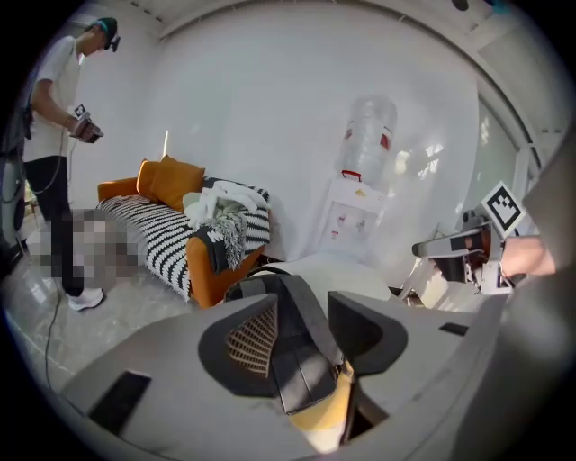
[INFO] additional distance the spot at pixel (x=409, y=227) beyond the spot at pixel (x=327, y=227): 8.0 inches
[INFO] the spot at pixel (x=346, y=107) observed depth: 26.5 inches
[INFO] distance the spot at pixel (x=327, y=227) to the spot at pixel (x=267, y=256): 26.0 inches
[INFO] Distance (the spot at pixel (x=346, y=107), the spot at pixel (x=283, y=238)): 40.4 inches
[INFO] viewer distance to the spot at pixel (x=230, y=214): 23.2 inches
